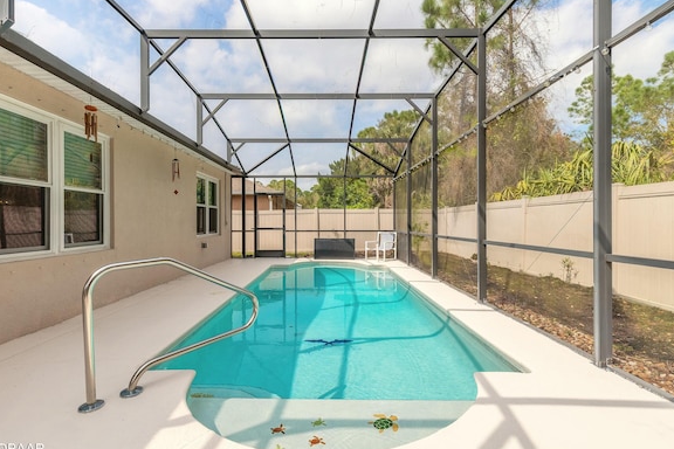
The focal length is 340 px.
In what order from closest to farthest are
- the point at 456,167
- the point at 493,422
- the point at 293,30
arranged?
the point at 493,422 < the point at 293,30 < the point at 456,167

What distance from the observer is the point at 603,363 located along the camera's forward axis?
2.72m

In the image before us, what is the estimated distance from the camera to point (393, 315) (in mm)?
4989

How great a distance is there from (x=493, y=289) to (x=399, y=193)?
17.7 feet

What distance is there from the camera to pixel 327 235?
12.5 m

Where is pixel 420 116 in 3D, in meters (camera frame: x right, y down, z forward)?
(1.92, -2.49, 7.87)

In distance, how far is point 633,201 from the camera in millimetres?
3158

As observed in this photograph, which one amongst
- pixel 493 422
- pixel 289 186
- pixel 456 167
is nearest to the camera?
pixel 493 422

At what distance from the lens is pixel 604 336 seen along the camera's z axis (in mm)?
2720

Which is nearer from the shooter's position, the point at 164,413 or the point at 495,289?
the point at 164,413

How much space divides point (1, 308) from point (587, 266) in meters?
6.04

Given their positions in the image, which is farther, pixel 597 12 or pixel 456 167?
pixel 456 167

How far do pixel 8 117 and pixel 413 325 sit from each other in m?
4.97

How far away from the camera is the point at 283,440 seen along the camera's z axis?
6.46ft

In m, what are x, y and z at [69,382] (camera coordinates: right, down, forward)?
(-1.88, 1.11, 2.33)

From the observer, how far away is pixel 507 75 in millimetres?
5311

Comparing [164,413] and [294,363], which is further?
[294,363]

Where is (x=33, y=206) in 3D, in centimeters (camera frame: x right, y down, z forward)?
(-321, -19, 348)

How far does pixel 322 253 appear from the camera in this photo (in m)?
10.9

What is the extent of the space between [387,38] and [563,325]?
15.1ft

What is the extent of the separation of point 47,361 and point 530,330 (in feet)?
14.7

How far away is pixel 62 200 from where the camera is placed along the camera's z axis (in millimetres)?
3818

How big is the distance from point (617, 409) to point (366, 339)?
2.29 m
